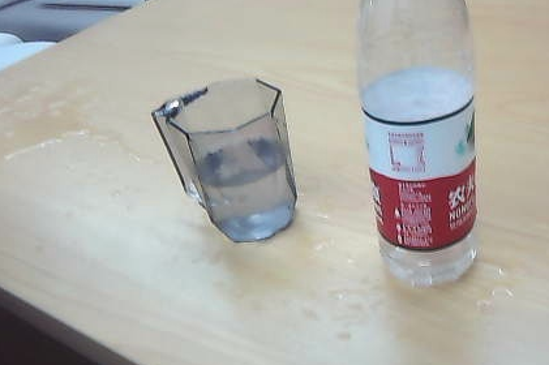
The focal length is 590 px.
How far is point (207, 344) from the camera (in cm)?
37.6
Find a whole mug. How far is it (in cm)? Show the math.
Location: (234, 159)
Endpoints: (209, 85), (270, 236)
Apparent span = √((270 − 209)² + (236 − 85)²) = 163 px
Actual span ≈ 12.2 cm
Distance from the camera = focal length × actual span / apparent span = 590 × 12.2 / 163 = 44.2 cm
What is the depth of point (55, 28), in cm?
219.9
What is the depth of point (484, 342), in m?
0.35
